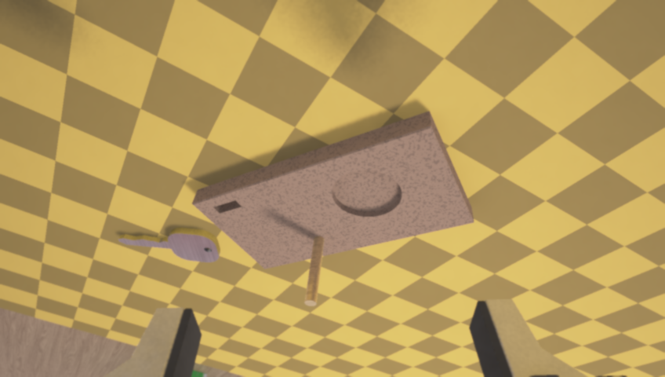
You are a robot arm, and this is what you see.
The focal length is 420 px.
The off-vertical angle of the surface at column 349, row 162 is 90 deg.
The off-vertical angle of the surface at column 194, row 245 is 90 deg.
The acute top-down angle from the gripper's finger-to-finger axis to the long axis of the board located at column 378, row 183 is 27 deg.
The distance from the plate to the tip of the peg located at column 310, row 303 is 3.2 cm.
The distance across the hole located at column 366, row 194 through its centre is 2.8 cm.
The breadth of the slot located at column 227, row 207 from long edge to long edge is 0.4 cm.
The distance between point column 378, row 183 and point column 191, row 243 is 10.5 cm.
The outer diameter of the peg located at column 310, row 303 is 0.5 cm.
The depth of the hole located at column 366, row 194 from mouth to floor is 0.3 cm.
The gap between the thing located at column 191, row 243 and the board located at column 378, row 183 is 1.6 cm.
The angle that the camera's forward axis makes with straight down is 48 deg.
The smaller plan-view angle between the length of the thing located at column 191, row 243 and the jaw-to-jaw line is 3 deg.
